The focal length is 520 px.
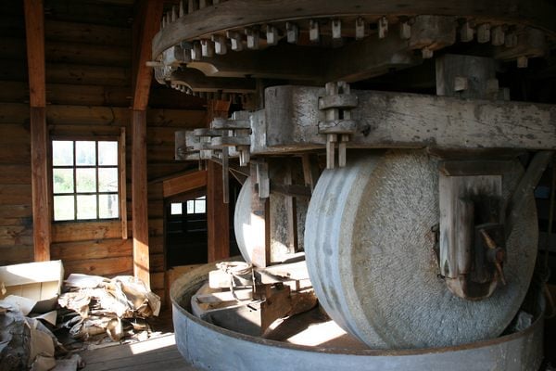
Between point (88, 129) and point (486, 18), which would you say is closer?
point (486, 18)

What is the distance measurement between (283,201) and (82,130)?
4384 mm

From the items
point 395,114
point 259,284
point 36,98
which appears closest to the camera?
point 395,114

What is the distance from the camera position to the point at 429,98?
216 centimetres

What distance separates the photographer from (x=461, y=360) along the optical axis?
2.17 m

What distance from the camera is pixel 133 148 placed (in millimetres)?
6957

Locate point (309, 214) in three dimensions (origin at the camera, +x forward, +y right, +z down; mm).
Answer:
(2568, 159, 145)

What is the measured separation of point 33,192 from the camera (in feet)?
21.3

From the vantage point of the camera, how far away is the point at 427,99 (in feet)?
7.07

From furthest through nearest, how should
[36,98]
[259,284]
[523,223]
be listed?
[36,98]
[259,284]
[523,223]

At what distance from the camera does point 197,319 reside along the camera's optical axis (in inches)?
104

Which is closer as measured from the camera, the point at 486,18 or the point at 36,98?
the point at 486,18

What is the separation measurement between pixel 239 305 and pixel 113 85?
5.08 metres

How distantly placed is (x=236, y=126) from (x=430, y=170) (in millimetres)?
917

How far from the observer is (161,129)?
748cm

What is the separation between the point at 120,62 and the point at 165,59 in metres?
4.80

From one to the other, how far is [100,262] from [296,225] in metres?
4.52

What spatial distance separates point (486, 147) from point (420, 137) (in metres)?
0.36

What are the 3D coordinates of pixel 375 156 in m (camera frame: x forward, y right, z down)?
(2.32, 0.44, -0.13)

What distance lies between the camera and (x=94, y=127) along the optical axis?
7.17 m

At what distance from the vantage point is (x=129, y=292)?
22.0 ft

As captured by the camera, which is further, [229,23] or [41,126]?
[41,126]

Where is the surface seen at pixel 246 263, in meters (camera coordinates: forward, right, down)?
(3.65, -0.23, 0.55)
